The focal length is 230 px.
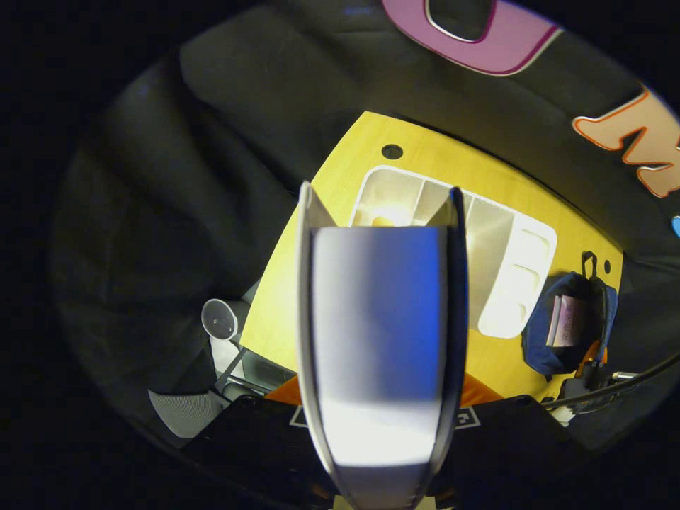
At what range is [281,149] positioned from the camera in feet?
2.119

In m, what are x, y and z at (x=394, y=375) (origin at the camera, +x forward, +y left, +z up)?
(0.066, -0.017, -0.047)

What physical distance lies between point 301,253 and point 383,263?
0.028 meters

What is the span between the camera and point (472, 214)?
1.141 feet

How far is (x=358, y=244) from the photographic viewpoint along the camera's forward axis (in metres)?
0.078

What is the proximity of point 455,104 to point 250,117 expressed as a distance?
475 mm

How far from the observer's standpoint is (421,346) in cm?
6.6

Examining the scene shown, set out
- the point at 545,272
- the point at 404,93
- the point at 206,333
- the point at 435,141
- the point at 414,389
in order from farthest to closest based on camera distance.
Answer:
the point at 206,333 > the point at 435,141 > the point at 404,93 > the point at 545,272 > the point at 414,389

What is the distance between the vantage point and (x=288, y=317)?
491mm

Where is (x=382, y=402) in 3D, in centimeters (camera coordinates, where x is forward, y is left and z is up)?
(6.5, -1.3, -6.1)

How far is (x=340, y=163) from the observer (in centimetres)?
53.9

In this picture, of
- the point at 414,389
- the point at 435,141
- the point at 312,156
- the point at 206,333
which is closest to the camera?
the point at 414,389

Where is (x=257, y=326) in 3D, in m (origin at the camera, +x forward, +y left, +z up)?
(0.493, 0.204, -0.189)

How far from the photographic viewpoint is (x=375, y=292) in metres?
0.073

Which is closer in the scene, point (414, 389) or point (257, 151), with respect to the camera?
point (414, 389)

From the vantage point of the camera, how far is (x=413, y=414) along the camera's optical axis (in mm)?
63

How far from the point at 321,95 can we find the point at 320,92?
0.035ft

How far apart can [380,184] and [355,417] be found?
36.4 centimetres

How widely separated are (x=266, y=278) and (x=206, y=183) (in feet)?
1.182

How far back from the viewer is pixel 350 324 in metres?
0.073

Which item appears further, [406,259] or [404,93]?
[404,93]

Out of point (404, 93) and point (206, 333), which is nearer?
point (404, 93)

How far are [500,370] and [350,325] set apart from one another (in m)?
0.602
